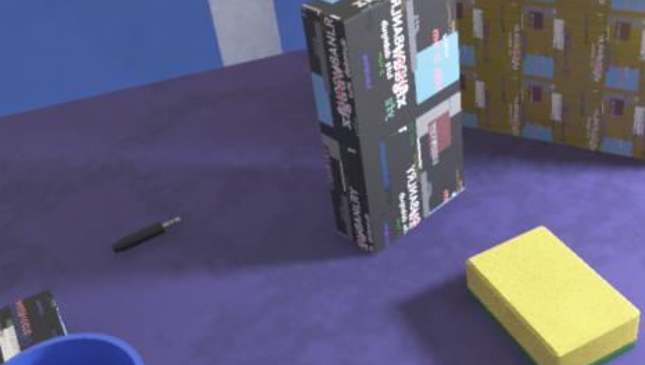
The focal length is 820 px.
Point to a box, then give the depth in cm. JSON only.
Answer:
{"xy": [389, 97], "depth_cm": 50.8}

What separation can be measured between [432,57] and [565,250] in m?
0.15

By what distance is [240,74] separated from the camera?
2.608 feet

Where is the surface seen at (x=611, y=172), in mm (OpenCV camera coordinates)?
(216, -7, 597)

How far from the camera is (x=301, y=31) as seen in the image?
2617mm

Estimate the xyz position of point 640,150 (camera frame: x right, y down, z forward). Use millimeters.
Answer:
(240, -24, 601)

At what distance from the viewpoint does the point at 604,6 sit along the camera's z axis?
54.8 cm

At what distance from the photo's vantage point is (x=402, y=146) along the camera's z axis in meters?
0.54

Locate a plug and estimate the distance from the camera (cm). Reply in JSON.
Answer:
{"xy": [142, 235], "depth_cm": 60.4}

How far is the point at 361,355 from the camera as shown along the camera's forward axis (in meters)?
0.49

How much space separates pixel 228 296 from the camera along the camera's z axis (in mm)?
552

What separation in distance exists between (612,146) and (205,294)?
32.1 centimetres

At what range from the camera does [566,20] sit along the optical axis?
0.57 metres

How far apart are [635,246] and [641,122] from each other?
0.10 meters

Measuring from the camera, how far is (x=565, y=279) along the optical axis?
0.48 m

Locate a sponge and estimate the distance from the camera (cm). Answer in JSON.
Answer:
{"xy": [551, 306], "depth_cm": 46.3}
